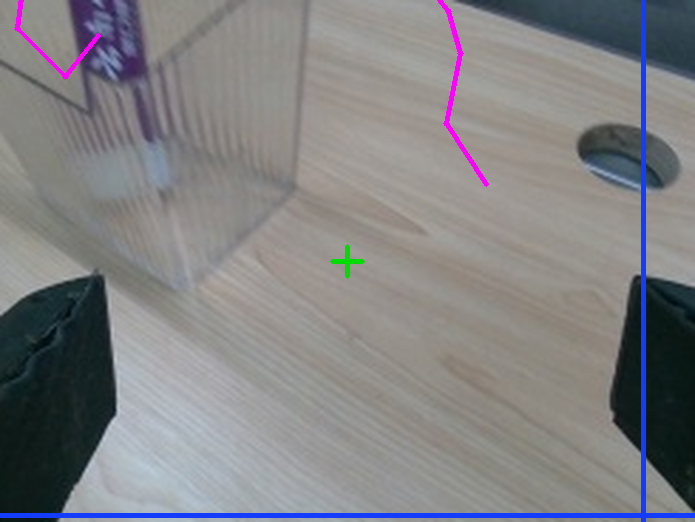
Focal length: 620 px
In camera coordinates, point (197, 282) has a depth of 25.3 cm.
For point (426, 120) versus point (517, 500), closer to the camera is point (517, 500).
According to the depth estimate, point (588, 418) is 22.8 cm from the camera.
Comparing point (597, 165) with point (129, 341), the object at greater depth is point (597, 165).
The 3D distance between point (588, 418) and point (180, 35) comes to 23.1 cm.
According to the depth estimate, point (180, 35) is 27.3 cm from the camera.
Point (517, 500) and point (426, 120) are 19.5 cm apart.
